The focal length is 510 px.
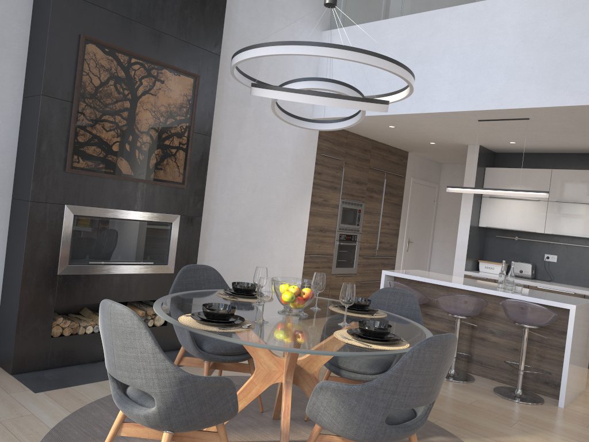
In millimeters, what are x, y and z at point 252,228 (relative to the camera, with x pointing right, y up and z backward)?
(-461, -85, -5562)

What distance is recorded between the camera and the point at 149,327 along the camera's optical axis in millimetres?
4322

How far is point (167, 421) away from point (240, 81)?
1.86m

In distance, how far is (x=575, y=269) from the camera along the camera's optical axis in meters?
6.33

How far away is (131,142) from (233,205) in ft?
5.05

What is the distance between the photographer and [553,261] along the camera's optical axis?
6496mm

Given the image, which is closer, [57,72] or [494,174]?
[57,72]

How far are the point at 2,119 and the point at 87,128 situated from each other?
0.56m

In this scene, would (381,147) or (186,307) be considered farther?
(381,147)

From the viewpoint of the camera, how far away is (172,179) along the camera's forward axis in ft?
14.2

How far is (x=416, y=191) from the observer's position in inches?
325

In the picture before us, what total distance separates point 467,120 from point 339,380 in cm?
324

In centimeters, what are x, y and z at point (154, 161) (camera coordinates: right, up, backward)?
(-115, 49, -418)

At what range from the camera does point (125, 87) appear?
3929mm

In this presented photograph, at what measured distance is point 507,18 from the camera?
15.4 ft

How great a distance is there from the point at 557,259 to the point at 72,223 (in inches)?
224

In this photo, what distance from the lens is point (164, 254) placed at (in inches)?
172

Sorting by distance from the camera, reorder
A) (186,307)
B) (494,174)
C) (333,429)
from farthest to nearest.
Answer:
(494,174), (186,307), (333,429)

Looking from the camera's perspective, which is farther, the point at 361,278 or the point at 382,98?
the point at 361,278

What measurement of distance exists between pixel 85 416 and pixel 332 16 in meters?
5.12

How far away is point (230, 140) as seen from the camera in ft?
17.1

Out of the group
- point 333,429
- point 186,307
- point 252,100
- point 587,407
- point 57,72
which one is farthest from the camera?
point 252,100

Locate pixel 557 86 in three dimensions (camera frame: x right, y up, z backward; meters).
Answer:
(2.25, 1.15, -4.37)
